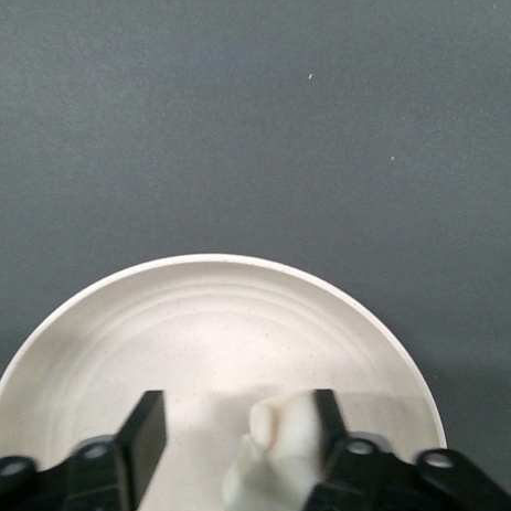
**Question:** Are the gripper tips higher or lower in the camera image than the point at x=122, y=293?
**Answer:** Lower.

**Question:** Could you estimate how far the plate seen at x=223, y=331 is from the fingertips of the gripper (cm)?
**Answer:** 4.6 cm.

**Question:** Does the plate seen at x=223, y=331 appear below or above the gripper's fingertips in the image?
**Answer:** Above.

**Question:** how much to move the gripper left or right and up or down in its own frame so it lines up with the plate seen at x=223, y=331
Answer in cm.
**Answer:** Left by 1.0 cm and up by 3.0 cm.

